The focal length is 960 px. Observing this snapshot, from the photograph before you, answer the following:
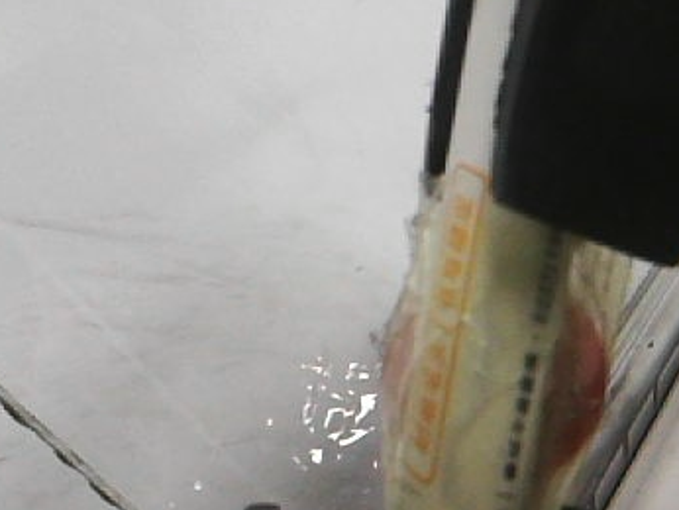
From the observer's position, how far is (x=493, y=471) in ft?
0.318

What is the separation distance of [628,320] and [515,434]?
0.225 meters

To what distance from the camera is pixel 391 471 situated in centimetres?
10.2

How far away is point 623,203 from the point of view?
8.6cm

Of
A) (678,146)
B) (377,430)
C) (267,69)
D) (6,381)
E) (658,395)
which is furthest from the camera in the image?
(658,395)

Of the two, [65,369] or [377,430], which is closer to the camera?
[65,369]

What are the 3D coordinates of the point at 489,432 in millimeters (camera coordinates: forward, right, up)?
(96, 15, -18)

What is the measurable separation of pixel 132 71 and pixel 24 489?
0.358 ft

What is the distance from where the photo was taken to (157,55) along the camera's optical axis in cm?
25.9

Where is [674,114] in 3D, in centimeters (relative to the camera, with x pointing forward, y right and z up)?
(8.3, 2.9, 1.2)

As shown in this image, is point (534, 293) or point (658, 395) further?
point (658, 395)

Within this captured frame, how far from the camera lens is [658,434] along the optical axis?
1.534 feet

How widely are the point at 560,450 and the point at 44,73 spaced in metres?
0.181

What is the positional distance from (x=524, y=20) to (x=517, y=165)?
1.3cm

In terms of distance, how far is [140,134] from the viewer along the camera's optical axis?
24.6 centimetres

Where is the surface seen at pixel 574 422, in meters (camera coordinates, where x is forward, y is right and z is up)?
(0.102, 0.025, -0.018)

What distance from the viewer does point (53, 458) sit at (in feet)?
0.665

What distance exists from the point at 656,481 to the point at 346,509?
11.02 inches

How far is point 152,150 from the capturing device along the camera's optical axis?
245 millimetres

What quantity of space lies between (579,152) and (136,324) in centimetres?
15.5

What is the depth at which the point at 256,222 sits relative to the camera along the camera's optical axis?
24.9 cm

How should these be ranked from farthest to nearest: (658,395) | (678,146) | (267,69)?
(658,395)
(267,69)
(678,146)

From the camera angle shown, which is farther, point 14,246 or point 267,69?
point 267,69
